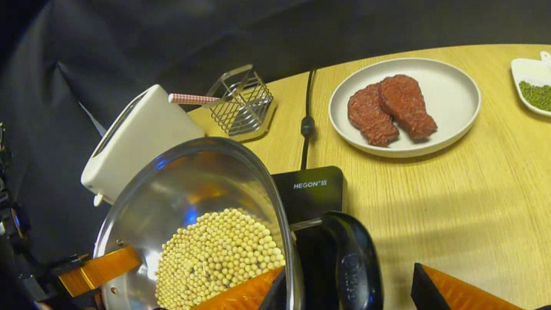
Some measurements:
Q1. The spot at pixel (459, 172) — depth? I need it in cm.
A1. about 20.1 cm

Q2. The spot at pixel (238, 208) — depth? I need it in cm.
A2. about 22.8 cm

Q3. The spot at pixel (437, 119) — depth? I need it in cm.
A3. about 25.6 cm

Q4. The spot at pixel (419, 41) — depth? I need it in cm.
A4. about 37.6 cm

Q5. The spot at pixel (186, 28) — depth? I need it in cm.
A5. about 47.7 cm

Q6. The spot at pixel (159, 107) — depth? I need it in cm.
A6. about 39.4 cm

